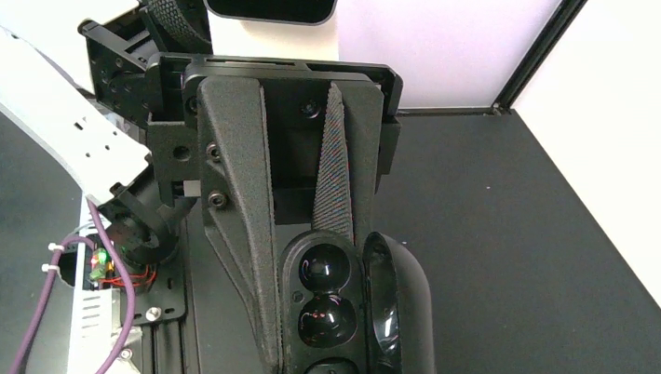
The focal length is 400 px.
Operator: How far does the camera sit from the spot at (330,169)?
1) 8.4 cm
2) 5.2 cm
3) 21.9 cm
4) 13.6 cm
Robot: 4)
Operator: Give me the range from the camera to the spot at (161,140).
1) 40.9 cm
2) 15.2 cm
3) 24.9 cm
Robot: 2)
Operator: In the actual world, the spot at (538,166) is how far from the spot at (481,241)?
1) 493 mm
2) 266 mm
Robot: 2)
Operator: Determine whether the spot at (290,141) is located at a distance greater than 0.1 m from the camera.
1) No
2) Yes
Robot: 2)
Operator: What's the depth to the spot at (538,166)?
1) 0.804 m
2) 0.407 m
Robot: 1)
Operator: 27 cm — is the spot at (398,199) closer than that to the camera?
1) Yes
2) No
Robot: 2)
